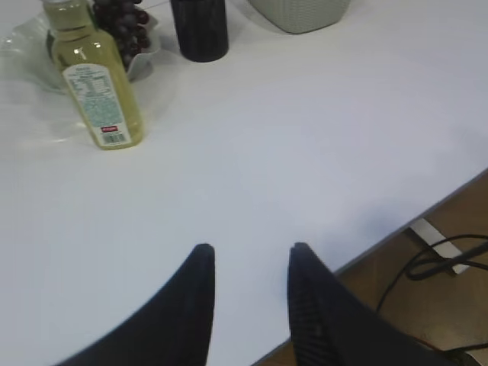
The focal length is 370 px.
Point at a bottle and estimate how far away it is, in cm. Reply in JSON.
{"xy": [99, 91], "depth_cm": 39.9}
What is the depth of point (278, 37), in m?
0.629
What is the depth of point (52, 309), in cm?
34.8
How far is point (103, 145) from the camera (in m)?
0.458
